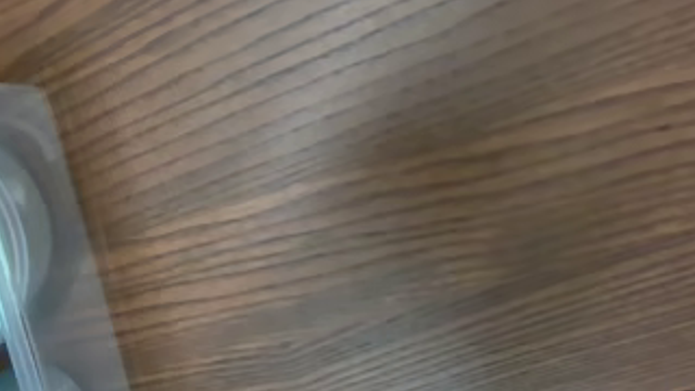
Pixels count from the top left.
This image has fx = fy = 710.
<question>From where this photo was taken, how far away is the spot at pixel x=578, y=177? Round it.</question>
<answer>0.32 m</answer>
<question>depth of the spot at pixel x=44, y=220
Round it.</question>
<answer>0.32 m</answer>
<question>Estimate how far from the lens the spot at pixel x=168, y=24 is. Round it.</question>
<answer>0.32 m</answer>
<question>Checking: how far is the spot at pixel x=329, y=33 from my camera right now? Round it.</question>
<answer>0.32 m</answer>
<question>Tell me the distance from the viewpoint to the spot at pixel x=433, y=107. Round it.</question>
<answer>0.32 m</answer>
